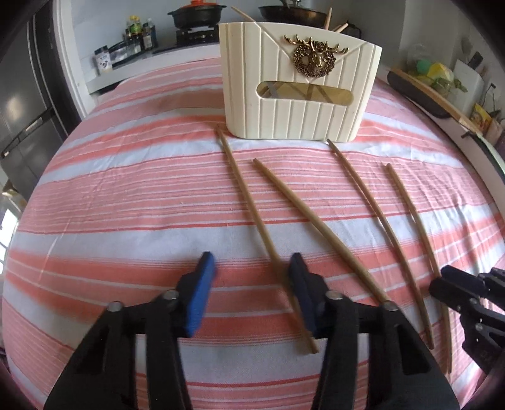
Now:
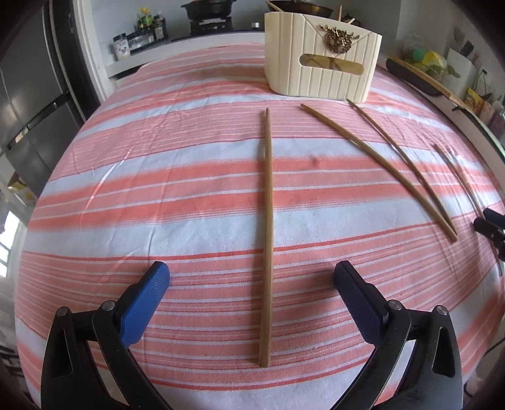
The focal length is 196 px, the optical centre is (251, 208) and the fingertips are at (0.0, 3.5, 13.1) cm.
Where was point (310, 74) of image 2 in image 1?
[274, 109]
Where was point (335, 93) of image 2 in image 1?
[311, 132]
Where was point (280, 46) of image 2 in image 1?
[229, 72]
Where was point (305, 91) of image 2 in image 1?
[269, 132]
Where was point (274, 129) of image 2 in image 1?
[205, 210]
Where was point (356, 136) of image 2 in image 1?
[320, 214]
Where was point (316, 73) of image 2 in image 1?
[283, 107]
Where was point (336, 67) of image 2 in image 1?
[320, 94]
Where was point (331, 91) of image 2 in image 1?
[305, 130]
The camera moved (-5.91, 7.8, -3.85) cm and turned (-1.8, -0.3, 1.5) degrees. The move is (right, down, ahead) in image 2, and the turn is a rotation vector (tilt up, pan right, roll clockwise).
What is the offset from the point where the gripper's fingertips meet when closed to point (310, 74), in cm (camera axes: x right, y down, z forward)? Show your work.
Same point in image 1: (274, 109)
Lens distortion: too large to triangulate
Depth by eye ~ 20.8 cm
Right of the camera ~ 7.9 cm
Down from the camera ~ -18.1 cm
From the fingertips = (right, down, depth) - fingertips = (7.9, -18.1, 20.8) - (0.0, 3.5, 13.1) = (7.9, -21.6, 7.7) cm
If I closed now, would that point be between the fingertips? no
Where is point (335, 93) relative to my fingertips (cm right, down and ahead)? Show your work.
Same point in image 1: (311, 132)
Lens distortion: too large to triangulate
Depth by eye ~ 22.8 cm
Right of the camera ~ 12.3 cm
Down from the camera ~ -16.8 cm
From the fingertips = (right, down, depth) - fingertips = (12.3, -16.8, 22.8) - (0.0, 3.5, 13.1) = (12.3, -20.3, 9.7) cm
If I closed now, would that point be between the fingertips? no
